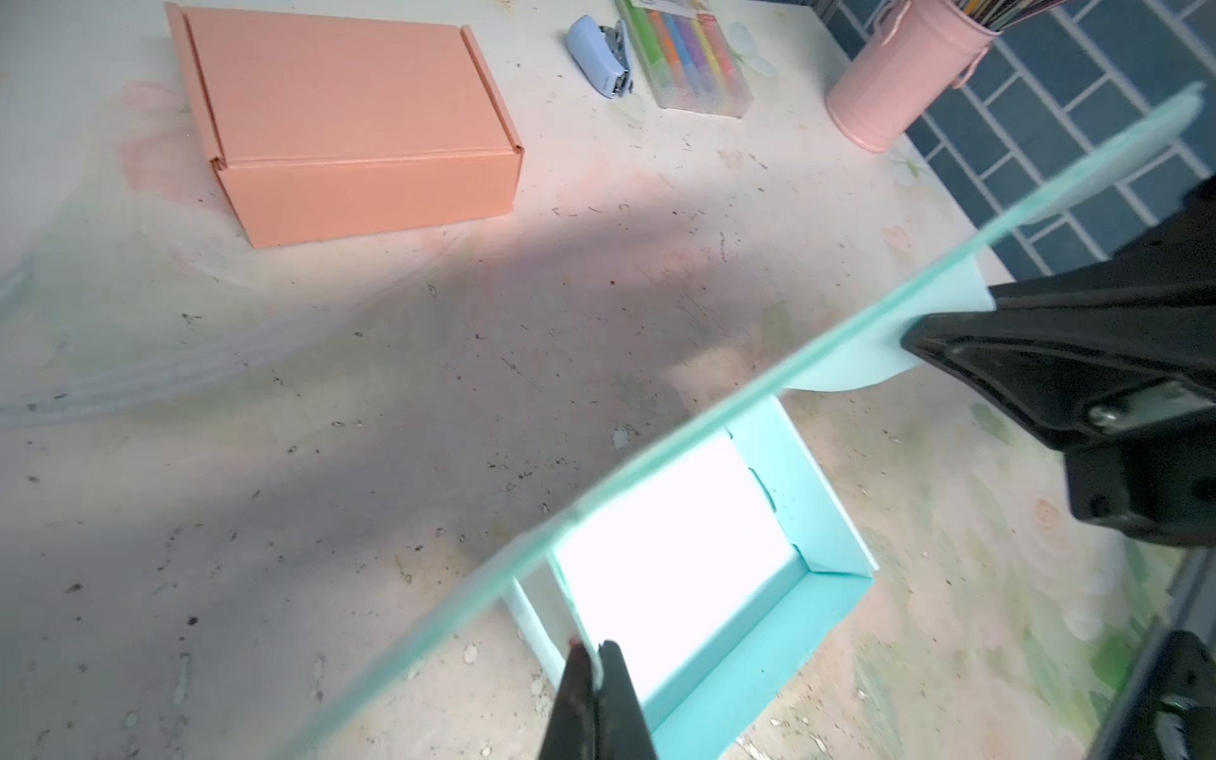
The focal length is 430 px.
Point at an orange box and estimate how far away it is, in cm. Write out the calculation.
Pixel: (356, 130)
Endpoints: (198, 127), (497, 88)
Apparent size = √((497 - 198)² + (127 - 88)²) = 302 px
Physical size ≈ 15.4 cm
Depth = focal length · physical size / apparent size = 430 · 15.4 / 302 = 21.9 cm
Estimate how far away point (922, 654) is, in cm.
27.2
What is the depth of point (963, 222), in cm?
50.3
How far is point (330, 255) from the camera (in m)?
0.240
